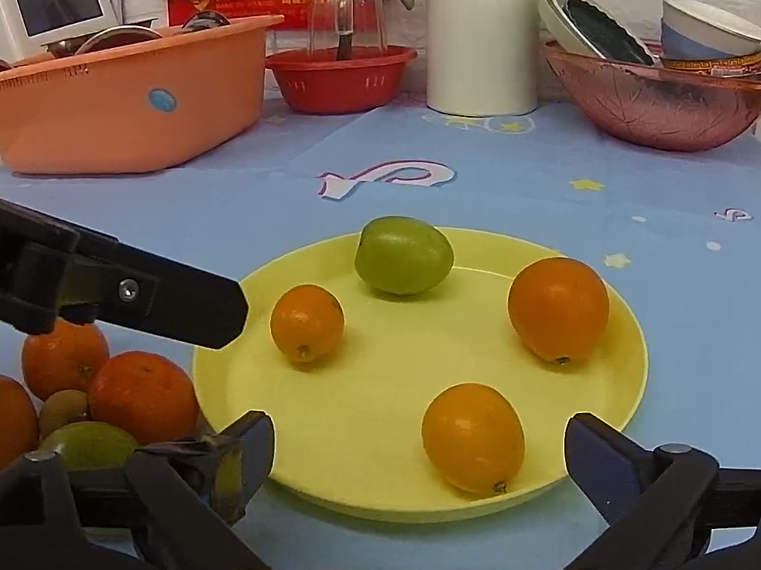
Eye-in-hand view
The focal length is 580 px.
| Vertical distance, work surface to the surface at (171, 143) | 2.6 centimeters |
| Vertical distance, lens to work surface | 15.1 centimeters |
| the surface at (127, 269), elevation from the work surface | 9.1 centimeters |
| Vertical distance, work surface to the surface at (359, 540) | 0.0 centimeters |
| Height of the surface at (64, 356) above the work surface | 2.8 centimeters |
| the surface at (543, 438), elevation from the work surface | 0.0 centimeters |
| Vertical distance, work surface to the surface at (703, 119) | 4.2 centimeters |
